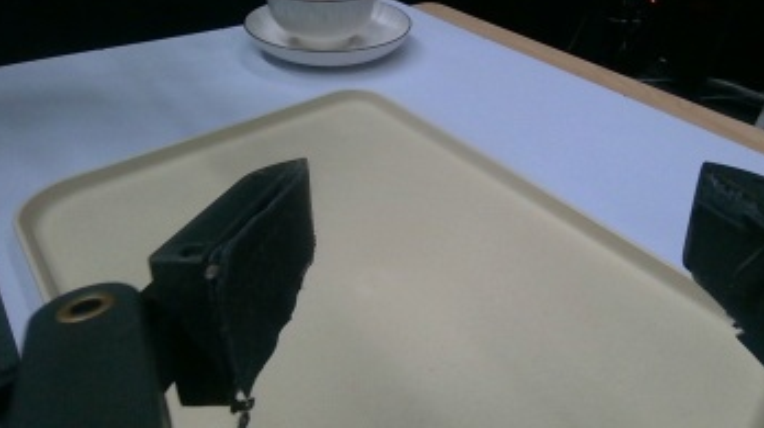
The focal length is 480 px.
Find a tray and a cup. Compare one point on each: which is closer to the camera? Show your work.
Tray: pixel (488, 314), depth: about 25.7 cm
Cup: pixel (328, 23), depth: about 47.3 cm
Depths: 25.7 < 47.3
Closer: tray
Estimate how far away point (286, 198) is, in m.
0.079
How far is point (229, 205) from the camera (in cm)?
7.3
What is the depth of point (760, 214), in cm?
7.1
